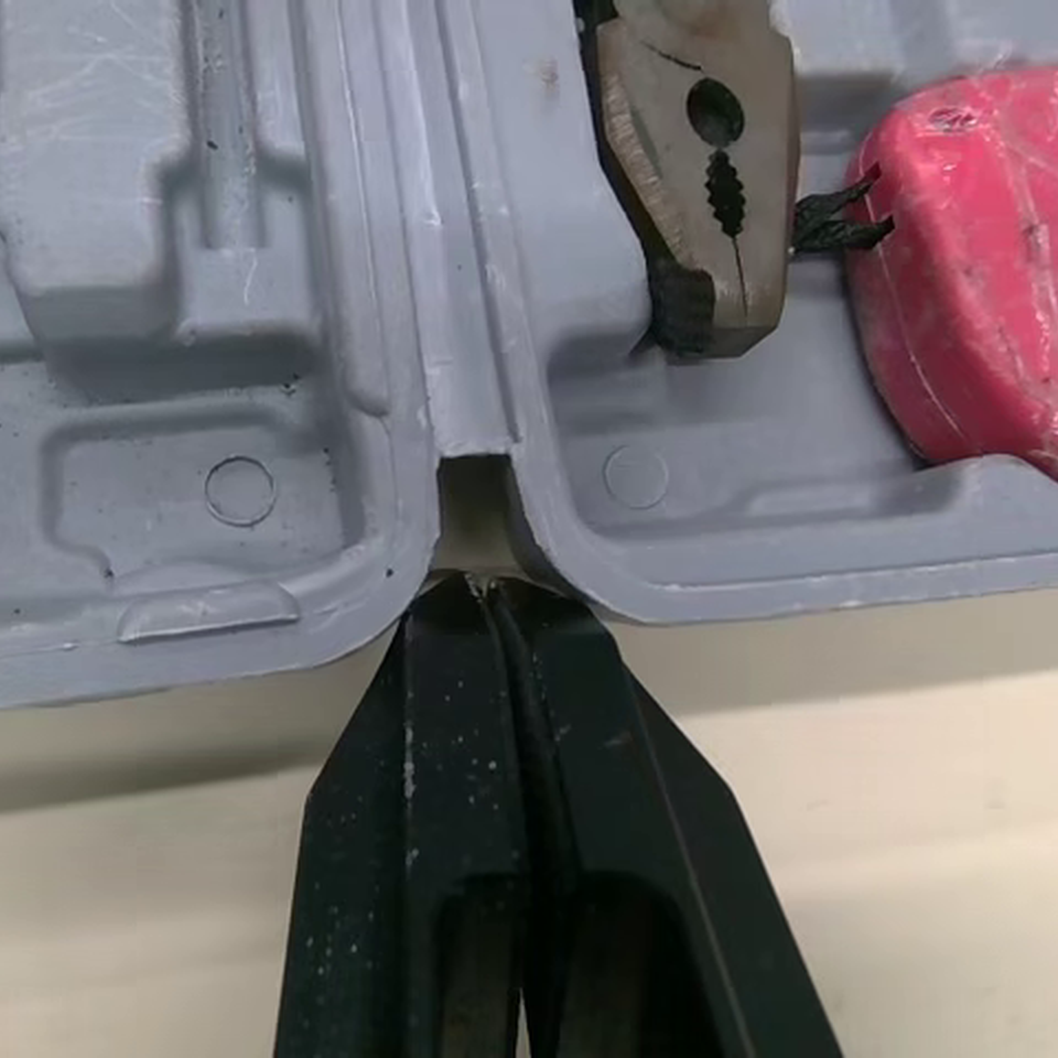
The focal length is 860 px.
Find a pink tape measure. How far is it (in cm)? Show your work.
Location: (1003, 232)
Edges: (984, 73), (984, 455)
Size in pixels = 455 - 73 = 382 px
Real size ≈ 4.6 cm
Distance from the camera = focal length * real size / size in pixels = 860 * 4.6 / 382 = 10.4 cm
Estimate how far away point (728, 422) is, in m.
0.106
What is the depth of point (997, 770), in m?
0.107
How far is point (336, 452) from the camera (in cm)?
9.6
